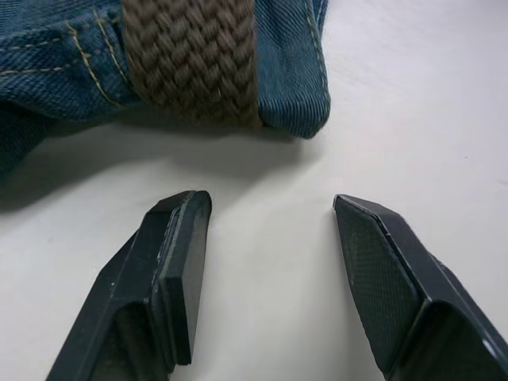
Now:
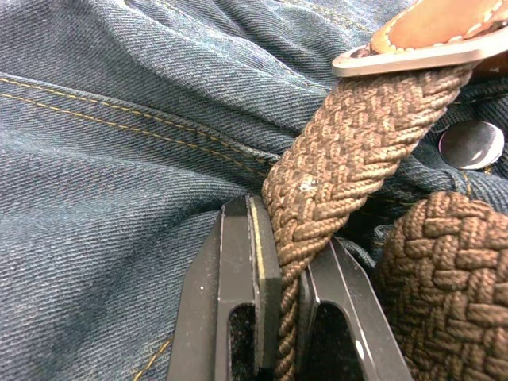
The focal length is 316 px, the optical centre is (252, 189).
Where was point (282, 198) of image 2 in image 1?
moved
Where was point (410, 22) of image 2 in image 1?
out of view
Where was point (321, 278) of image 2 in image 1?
moved
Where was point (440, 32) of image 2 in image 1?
out of view
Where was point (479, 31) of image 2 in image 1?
out of view
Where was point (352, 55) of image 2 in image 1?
out of view
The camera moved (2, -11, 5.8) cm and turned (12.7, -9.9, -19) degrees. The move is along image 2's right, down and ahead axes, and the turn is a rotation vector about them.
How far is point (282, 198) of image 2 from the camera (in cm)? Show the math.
Same point in image 1: it moved, so can't triangulate
Depth ≈ 7.1 cm
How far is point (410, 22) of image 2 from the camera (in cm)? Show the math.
Same point in image 1: out of view, so can't triangulate
Depth ≈ 6.8 cm
